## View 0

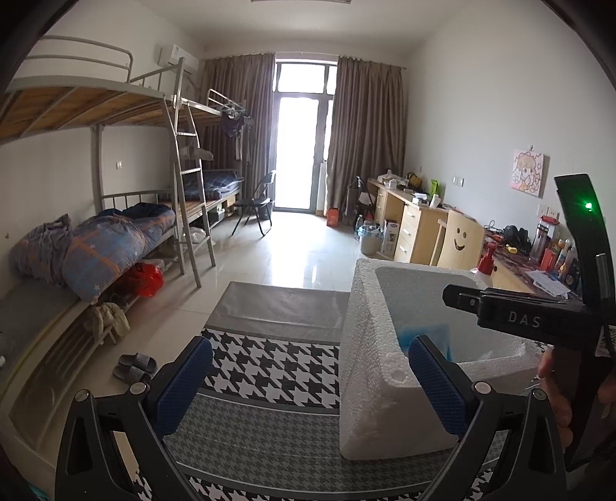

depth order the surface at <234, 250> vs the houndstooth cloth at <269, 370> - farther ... the surface at <234, 250>
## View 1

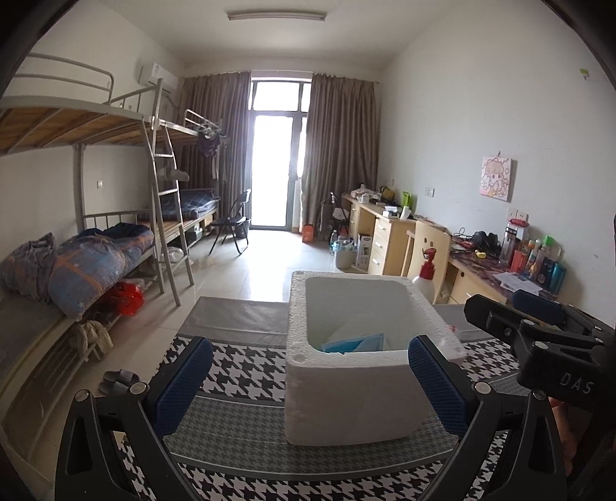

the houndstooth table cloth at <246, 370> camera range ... 0.35m
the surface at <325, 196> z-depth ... 3.66m
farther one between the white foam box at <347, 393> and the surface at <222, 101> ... the surface at <222, 101>
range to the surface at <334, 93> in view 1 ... 3.01m
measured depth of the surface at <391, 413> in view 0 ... 0.14m
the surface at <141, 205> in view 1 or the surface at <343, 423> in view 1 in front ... the surface at <343, 423> in view 1
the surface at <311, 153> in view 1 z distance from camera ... 3.41m
